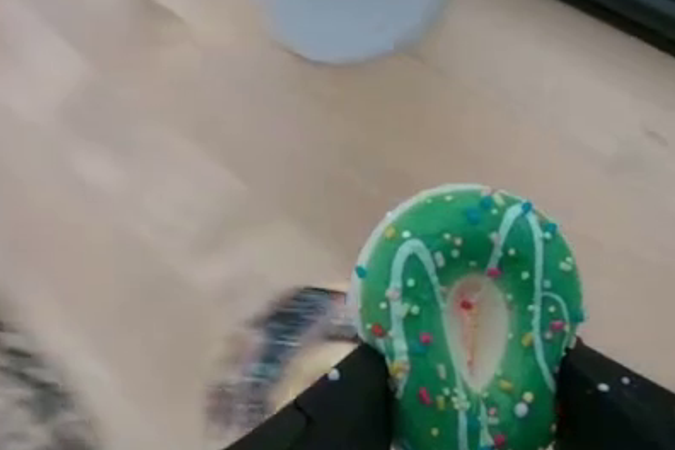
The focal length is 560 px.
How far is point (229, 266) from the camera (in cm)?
23.4
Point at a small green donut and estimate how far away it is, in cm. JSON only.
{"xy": [467, 290], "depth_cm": 9.4}
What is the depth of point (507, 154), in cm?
23.0
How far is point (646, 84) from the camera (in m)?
0.230
